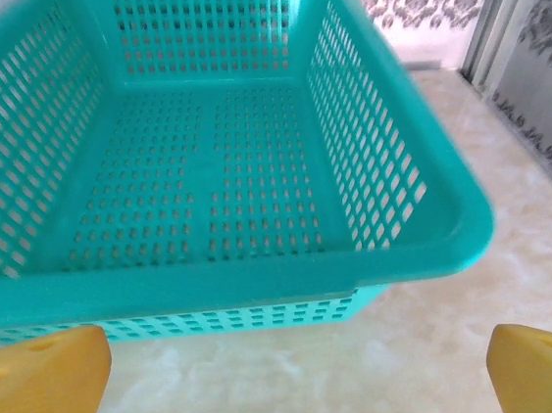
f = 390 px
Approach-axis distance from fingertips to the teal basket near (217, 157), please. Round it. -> About 0.24 m.
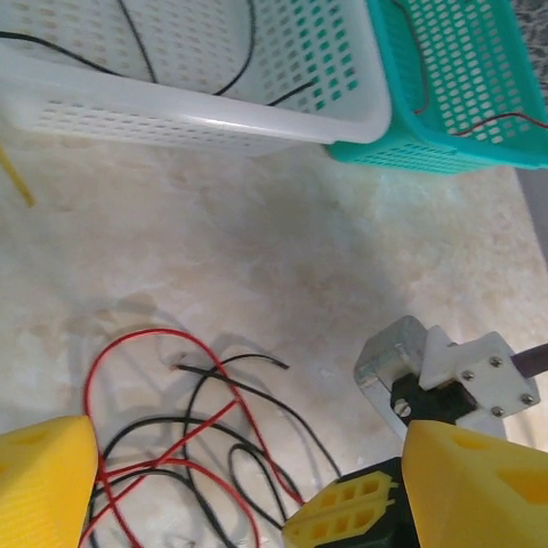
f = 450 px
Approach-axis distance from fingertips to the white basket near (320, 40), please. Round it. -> About 0.31 m.
